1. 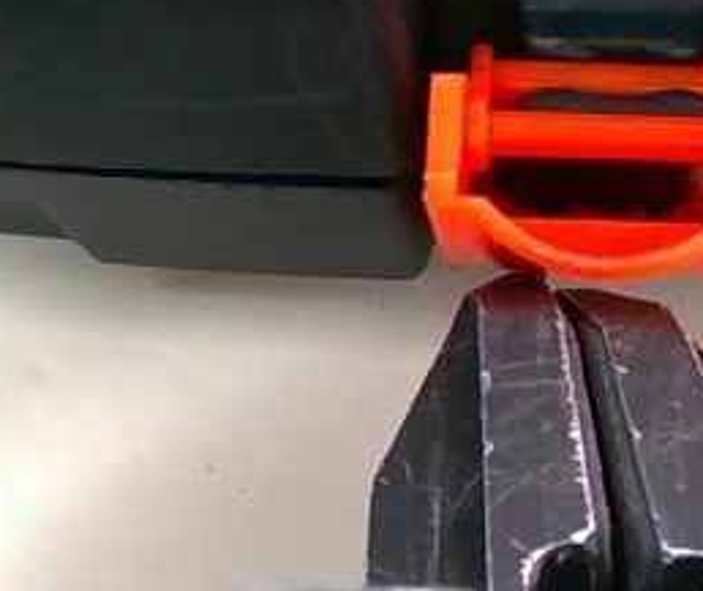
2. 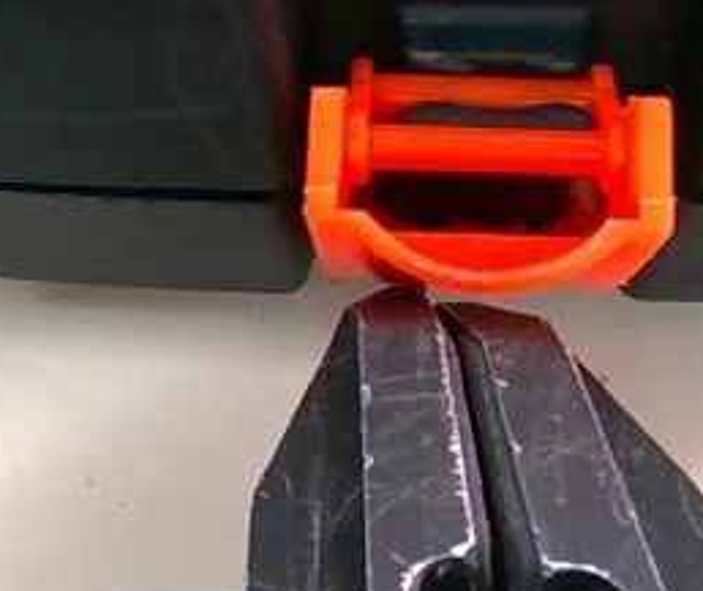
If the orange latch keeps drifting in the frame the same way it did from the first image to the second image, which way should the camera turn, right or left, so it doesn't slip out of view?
left
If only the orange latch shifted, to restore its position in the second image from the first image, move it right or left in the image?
left
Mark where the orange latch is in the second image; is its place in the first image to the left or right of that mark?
right
